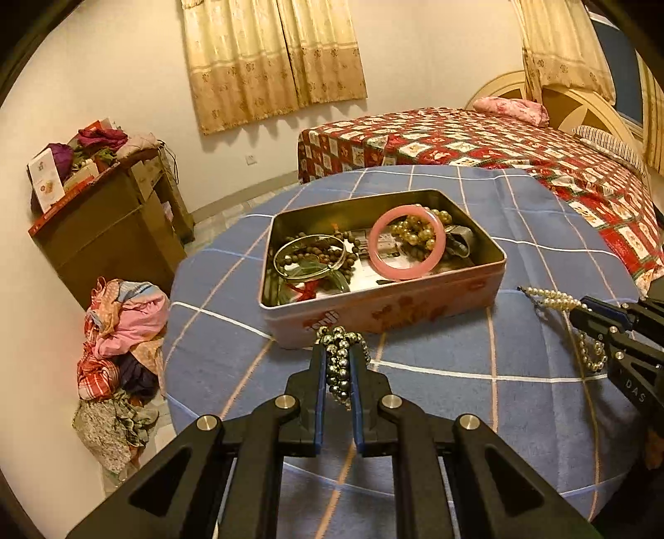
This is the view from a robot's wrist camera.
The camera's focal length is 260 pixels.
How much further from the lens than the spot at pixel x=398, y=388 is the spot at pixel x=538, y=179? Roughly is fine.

21 cm

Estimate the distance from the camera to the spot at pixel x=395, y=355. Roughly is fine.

18 cm

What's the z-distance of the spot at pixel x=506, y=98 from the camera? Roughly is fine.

144 cm

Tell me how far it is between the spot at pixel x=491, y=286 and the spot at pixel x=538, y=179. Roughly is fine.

41 cm

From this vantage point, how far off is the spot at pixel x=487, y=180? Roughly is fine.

37 cm

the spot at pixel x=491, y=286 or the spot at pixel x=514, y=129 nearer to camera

The spot at pixel x=491, y=286

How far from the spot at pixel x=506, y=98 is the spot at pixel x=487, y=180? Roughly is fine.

226 cm

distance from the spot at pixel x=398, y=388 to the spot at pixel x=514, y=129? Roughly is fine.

157 cm

